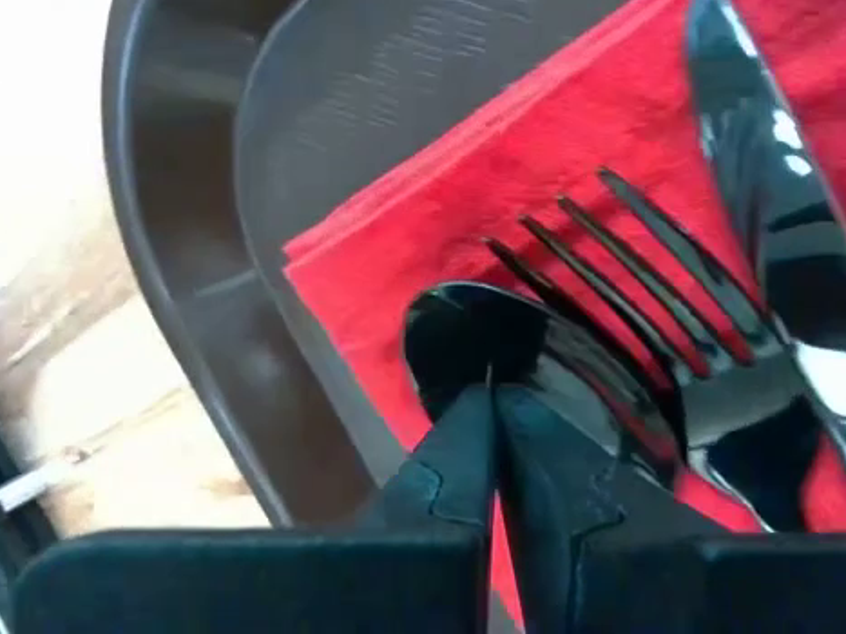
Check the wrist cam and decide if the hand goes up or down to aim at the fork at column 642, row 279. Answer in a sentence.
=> Head up to aim at the fork at column 642, row 279.
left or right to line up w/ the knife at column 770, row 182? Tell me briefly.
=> My answer: right.
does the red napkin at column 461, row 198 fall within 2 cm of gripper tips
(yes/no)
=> no
